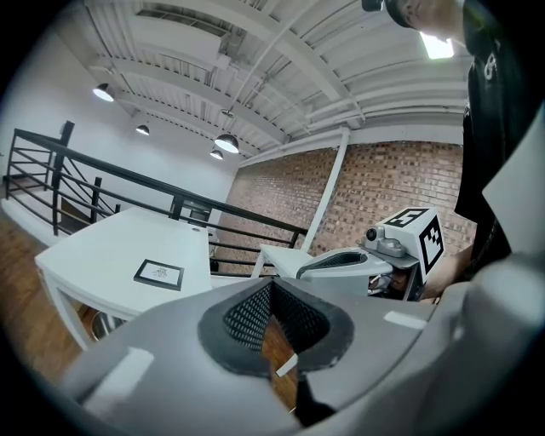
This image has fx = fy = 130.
Could you check which is nearer to the camera, the spot at column 207, row 192 or the spot at column 385, row 199?
The spot at column 385, row 199
Which of the spot at column 324, row 113 or the spot at column 230, row 132 is the shorter distance from the camera?
The spot at column 324, row 113
The spot at column 375, row 251 and the spot at column 272, row 163: how much farther off is the second one in metres?
3.25 m
